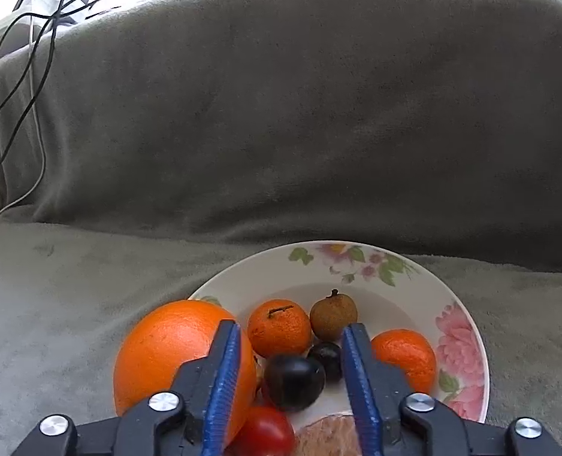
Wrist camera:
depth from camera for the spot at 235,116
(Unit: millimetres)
256

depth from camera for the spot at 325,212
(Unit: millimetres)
287

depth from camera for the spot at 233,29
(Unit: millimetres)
214

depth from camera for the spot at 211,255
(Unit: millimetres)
288

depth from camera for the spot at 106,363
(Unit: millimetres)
224

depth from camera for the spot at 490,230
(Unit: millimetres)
247

